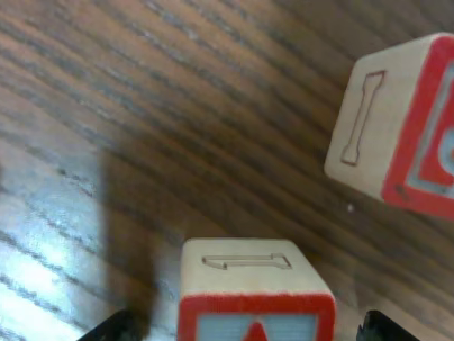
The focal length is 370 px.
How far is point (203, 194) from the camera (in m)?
0.091
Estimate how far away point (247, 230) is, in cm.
9.4
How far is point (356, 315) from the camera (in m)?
0.105
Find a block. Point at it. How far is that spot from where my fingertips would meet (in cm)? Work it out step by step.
Where the fingertips would meet: pixel (239, 332), depth: about 9.5 cm
Block: pixel (256, 311), depth: about 6.5 cm
Ahead = object depth - fingertip depth = 6.5 - 9.5 = -3.0 cm
Right of the fingertips: about 0.3 cm
Down from the fingertips: about -1.4 cm
Distance = sqrt(ahead^2 + right^2 + down^2) = sqrt((-3.0)^2 + 0.3^2 + (-1.4)^2) = 3.3 cm
